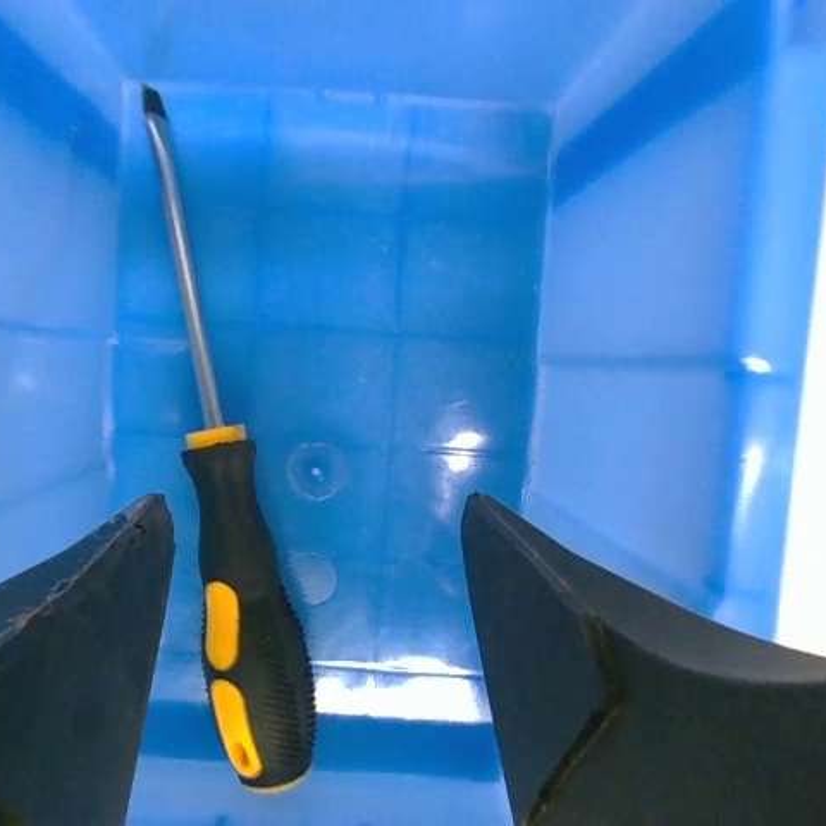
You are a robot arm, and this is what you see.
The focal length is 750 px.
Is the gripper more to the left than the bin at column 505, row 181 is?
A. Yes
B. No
A

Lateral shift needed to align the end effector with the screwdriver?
Left 1.8 centimeters

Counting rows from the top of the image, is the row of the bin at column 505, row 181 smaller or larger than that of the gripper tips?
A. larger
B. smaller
B

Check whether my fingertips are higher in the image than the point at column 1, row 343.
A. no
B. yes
A

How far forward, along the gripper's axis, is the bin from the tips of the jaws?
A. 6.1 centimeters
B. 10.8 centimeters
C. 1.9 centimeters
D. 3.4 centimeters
B

